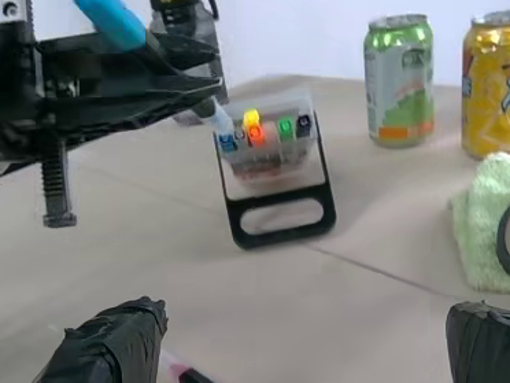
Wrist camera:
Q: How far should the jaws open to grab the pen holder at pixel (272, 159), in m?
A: 0.079
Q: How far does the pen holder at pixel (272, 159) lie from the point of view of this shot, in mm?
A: 397
